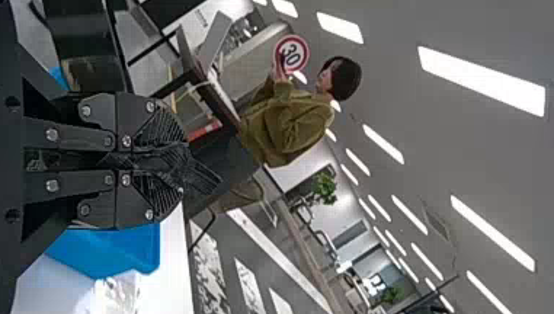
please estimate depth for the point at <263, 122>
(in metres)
Approximately 1.50 m
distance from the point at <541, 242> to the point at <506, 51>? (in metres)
Approximately 2.12 m
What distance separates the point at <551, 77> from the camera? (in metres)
Approximately 2.06 m
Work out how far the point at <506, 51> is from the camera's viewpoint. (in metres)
Approximately 2.29 m
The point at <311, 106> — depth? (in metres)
Approximately 1.51 m
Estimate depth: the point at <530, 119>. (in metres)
Approximately 2.41 m
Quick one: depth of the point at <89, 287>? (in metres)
Approximately 0.41 m
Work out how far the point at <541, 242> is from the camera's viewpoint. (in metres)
Approximately 3.13 m
